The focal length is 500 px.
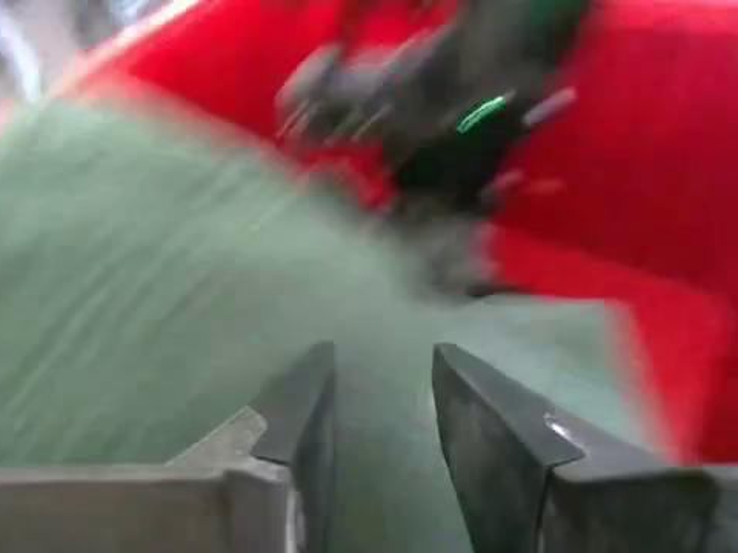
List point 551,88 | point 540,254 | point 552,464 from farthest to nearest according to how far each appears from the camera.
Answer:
point 540,254 → point 551,88 → point 552,464

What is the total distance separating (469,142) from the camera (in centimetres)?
23.5

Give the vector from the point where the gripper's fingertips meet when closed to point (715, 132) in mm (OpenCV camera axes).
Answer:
(197, -103, 189)

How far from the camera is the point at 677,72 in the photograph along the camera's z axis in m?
0.294

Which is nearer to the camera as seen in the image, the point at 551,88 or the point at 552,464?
the point at 552,464

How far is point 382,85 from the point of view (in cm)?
23.5

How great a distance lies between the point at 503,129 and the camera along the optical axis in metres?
0.232

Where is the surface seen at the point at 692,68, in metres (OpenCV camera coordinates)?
(0.182, -0.117, 0.290)

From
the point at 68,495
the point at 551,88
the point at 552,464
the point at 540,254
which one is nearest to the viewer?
the point at 68,495

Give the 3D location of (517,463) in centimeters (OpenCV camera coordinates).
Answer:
(2.0, 2.5, 6.7)

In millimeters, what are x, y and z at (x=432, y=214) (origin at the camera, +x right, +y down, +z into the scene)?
(30, -30, 244)

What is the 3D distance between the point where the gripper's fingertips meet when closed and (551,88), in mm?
174

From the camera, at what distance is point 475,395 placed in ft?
0.264

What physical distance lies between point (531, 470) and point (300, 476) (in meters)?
0.029

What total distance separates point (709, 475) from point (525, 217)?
14.11 inches

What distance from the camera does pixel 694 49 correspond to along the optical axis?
0.940 ft

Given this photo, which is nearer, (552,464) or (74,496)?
(74,496)

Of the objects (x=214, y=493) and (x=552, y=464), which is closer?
(x=214, y=493)

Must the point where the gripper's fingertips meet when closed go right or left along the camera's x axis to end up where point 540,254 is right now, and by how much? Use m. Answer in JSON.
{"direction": "right", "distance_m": 0.123}

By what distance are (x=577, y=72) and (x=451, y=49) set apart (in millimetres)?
138

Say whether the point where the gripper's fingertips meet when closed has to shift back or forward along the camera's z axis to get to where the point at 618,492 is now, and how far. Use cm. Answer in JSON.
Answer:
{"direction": "back", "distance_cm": 6.2}

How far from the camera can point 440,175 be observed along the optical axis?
0.805 feet

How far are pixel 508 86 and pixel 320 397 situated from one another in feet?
0.615

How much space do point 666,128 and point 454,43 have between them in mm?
170

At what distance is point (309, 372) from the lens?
3.47 inches

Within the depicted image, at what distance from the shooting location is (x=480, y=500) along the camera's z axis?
0.080 meters
